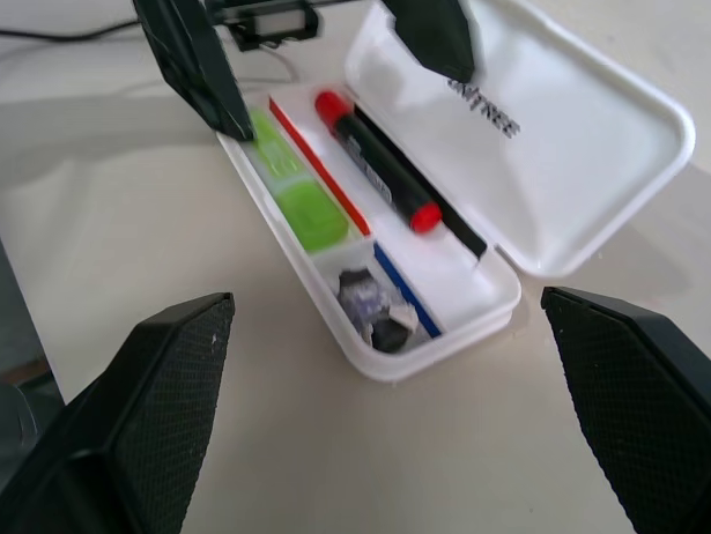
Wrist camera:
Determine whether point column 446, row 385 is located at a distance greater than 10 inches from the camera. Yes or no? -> no
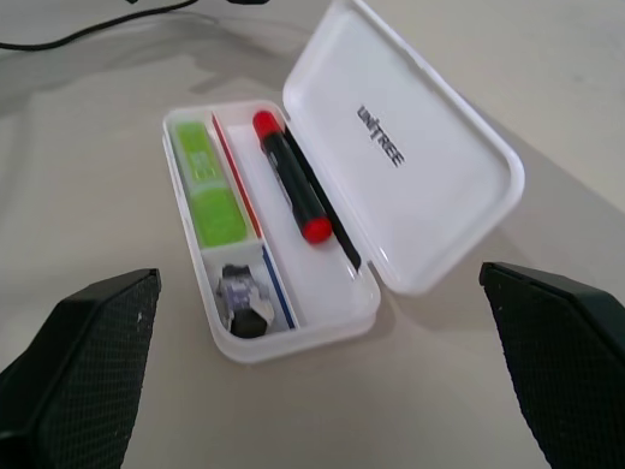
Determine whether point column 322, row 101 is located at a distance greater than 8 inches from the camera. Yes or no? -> yes
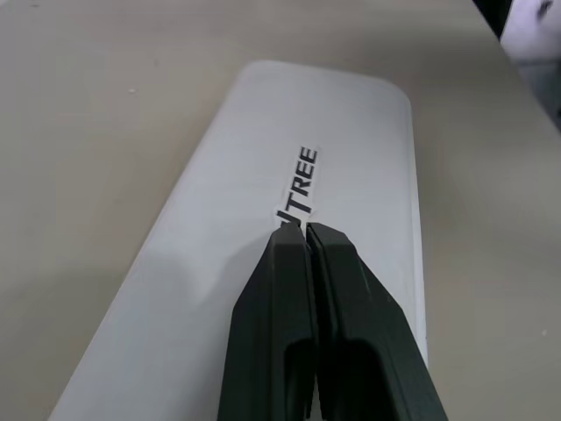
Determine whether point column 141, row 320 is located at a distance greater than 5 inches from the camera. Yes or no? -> no
